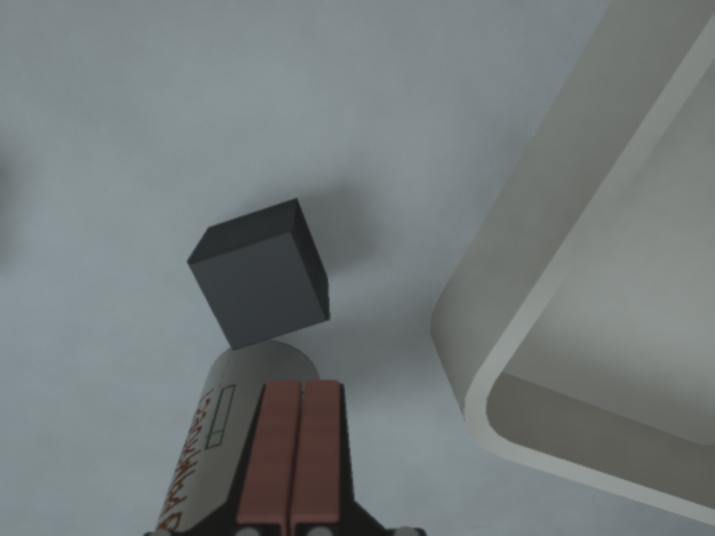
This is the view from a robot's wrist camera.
How far does the camera sit from the cube near (261, 275)? Answer in cm. Format: JSON
Answer: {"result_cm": 16.6}
How far does the camera sit from the spot at (112, 358)? Answer in cm. Format: JSON
Answer: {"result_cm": 21.8}
How far does the camera sit from the can near (225, 427)? Answer in cm. Format: JSON
Answer: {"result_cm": 16.5}
How far does the camera sit from the spot at (710, 472)? Answer in cm. Format: JSON
Answer: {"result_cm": 23.8}
How far does the camera sit from the spot at (518, 377)? Answer in cm. Format: JSON
Answer: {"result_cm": 23.7}
How far does the camera sit from the spot at (250, 35)? Answer in cm. Format: JSON
Answer: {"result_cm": 17.0}
I want to know how far the can near (225, 427) is from the cube near (261, 275). Answer in cm. Format: JSON
Answer: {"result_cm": 5.4}
Could you estimate how far the spot at (377, 43) is from the camera? Answer in cm. Format: JSON
Answer: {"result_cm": 17.4}
